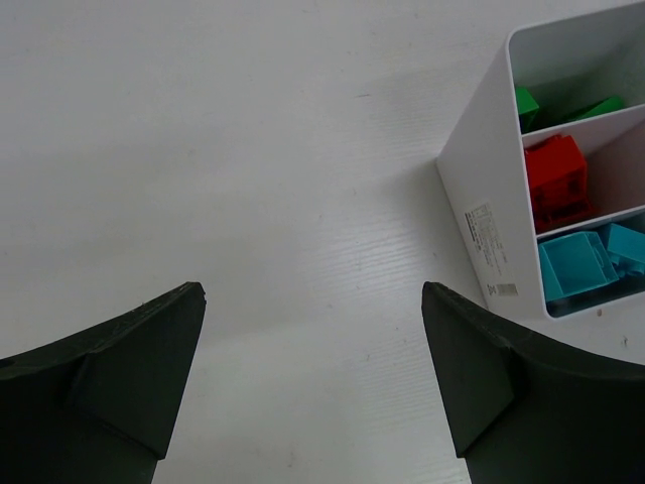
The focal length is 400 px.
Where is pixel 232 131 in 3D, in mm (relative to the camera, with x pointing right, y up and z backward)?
(-76, 94, -321)

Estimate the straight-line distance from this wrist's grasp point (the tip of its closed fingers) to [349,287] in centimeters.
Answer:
14.7

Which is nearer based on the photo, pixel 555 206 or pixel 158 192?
pixel 555 206

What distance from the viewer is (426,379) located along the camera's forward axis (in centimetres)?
28.1

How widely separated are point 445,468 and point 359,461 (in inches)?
2.35

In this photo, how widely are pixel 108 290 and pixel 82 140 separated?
0.412 feet

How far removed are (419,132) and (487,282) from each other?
0.135 meters

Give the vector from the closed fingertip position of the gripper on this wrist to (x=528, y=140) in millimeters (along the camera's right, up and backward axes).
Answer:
(115, 74, -61)

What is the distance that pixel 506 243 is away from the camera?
0.243m

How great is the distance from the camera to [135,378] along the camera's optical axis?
9.7 centimetres

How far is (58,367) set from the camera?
0.071 m

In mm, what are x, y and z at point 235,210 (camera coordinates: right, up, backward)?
(-69, 29, -304)

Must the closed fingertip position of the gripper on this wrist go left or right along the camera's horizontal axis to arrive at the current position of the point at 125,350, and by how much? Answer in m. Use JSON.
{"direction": "left", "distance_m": 0.041}

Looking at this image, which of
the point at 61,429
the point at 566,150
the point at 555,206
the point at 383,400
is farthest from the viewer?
the point at 383,400

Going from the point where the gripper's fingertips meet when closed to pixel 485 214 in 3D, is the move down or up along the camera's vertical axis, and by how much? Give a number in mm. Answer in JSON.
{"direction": "up", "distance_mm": 38}

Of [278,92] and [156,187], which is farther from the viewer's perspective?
[278,92]

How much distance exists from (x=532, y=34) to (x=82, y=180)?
319 mm

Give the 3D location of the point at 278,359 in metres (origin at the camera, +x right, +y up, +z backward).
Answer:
(-0.033, -0.079, -0.280)

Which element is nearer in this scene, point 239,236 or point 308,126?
point 239,236

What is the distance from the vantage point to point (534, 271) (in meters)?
0.220

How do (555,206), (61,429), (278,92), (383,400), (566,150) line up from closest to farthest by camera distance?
(61,429) → (566,150) → (555,206) → (383,400) → (278,92)

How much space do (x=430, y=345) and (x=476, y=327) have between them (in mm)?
44

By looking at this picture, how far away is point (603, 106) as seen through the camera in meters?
0.237

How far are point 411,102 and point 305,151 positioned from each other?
4.00 inches

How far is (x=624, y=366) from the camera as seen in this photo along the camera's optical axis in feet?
0.228

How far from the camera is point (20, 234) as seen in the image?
0.959 ft

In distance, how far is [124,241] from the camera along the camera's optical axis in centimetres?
29.5
